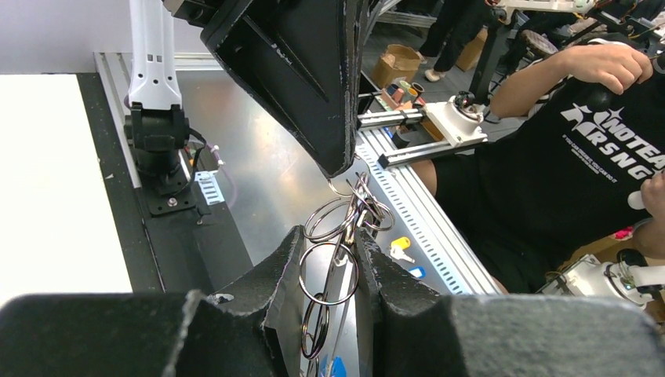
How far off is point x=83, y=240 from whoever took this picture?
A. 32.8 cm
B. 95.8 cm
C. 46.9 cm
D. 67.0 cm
C
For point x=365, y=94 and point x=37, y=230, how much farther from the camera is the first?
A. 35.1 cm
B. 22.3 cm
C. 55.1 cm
A
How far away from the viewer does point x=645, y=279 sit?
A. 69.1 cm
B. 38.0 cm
A
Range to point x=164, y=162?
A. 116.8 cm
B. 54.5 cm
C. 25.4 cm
B
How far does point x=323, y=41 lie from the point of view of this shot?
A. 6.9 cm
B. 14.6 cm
B
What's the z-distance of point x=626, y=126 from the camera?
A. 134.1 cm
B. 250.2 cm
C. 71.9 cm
C
